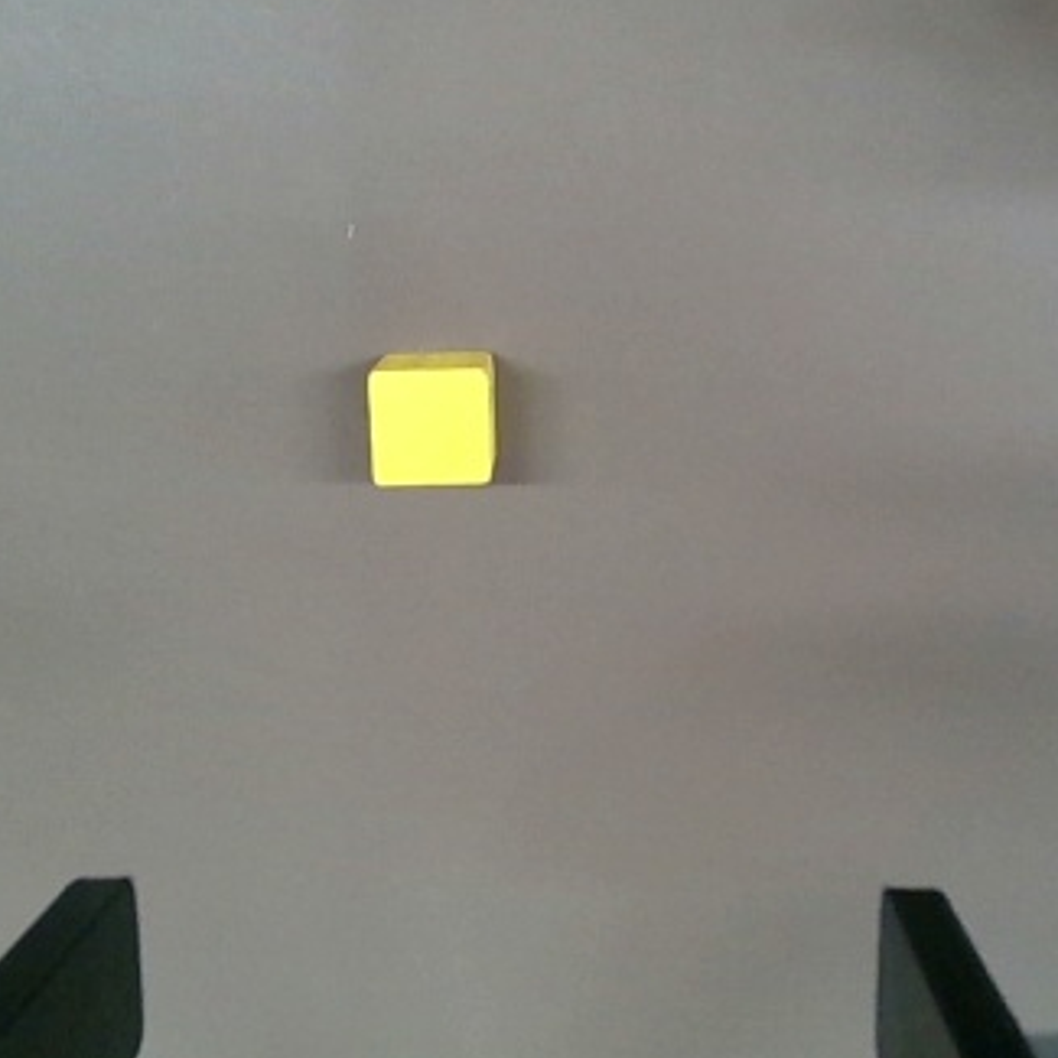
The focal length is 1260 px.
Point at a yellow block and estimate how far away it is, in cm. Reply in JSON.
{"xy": [434, 398], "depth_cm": 52.1}
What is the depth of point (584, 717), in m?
0.603
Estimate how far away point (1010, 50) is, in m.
0.538
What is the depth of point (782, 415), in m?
0.572
